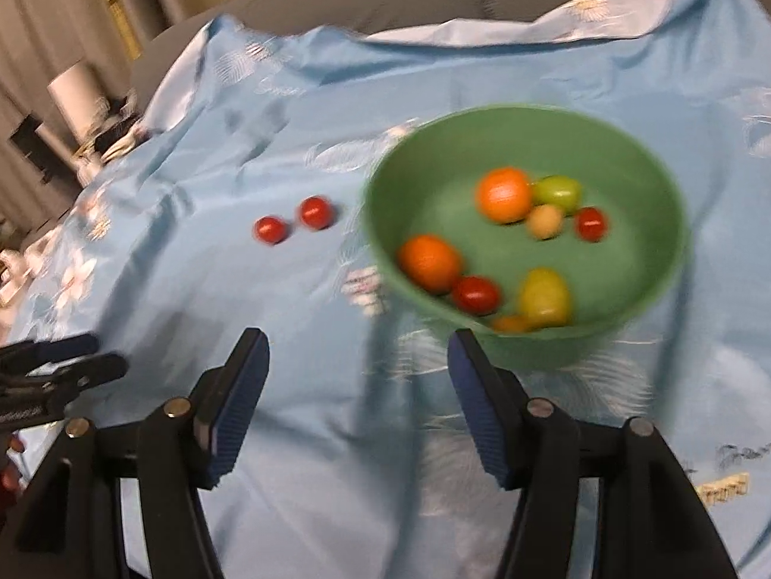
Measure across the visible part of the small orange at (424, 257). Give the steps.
True span ≈ 4.2 cm
Opposite edges: (404, 243), (456, 280)
Apparent span = sqrt((456 - 404)^2 + (280 - 243)^2) = 64 px
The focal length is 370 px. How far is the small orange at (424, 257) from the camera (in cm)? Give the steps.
Depth = focal length * true span / apparent span = 370 * 4.2 / 64 = 24.3 cm
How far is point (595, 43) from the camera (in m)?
0.407
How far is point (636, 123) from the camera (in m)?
0.328
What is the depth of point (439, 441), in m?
0.176
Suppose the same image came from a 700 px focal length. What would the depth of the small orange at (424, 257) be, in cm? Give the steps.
Depth = focal length * true span / apparent span = 700 * 4.2 / 64 = 45.9 cm
